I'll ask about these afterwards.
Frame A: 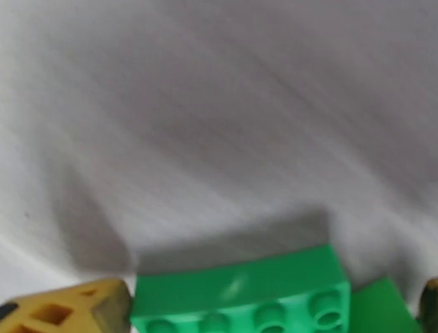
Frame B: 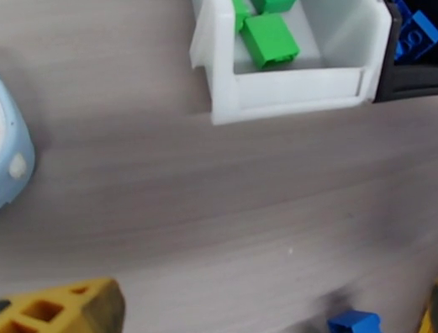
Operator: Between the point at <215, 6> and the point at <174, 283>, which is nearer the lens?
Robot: the point at <215, 6>
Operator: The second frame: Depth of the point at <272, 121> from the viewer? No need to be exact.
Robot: ~24 cm
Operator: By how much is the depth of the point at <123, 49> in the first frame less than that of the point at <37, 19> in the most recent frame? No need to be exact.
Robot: 15 cm
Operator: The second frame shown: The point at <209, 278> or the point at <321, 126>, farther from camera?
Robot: the point at <321, 126>
